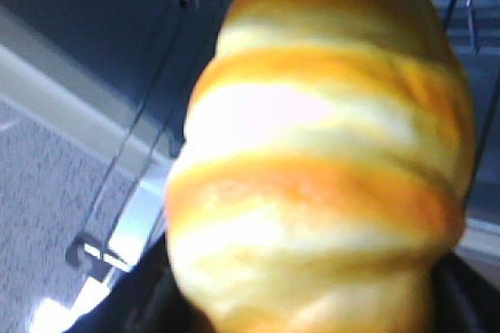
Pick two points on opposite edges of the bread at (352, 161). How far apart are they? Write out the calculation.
Actual size ≈ 5.3 cm
Opposite edges: (187, 115), (466, 193)
Apparent size = sqrt((466 - 187)^2 + (193 - 115)^2) = 290 px
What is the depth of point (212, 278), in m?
0.088
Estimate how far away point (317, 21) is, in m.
0.102
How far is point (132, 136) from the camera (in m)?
0.265
